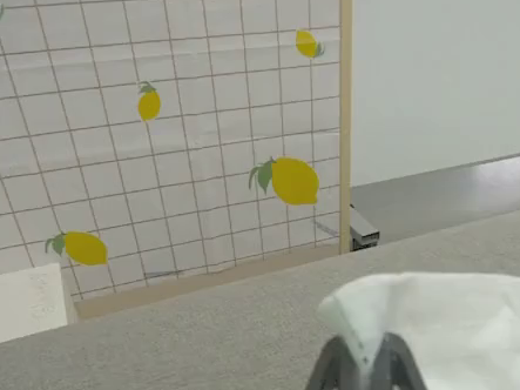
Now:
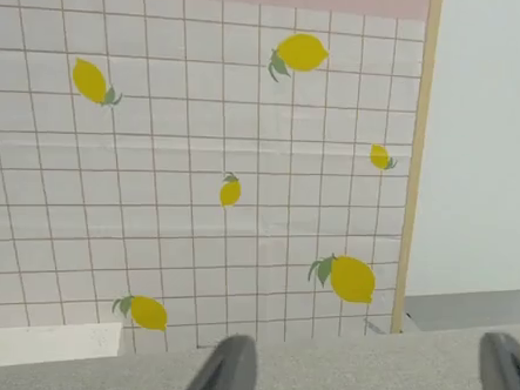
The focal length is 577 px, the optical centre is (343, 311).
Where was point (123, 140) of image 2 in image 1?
[16, 60]
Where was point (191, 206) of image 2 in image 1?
[109, 125]
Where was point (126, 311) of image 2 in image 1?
[60, 250]
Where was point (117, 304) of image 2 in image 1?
[50, 244]
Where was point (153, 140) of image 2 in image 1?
[52, 56]
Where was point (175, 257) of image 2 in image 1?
[103, 185]
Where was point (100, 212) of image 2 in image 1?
[8, 147]
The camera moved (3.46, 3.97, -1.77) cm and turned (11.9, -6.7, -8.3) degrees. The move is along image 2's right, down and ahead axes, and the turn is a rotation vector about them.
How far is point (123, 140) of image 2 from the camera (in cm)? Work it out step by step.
Same point in image 1: (16, 60)
Lens distortion: too large to triangulate
Estimated depth: about 81.1 cm
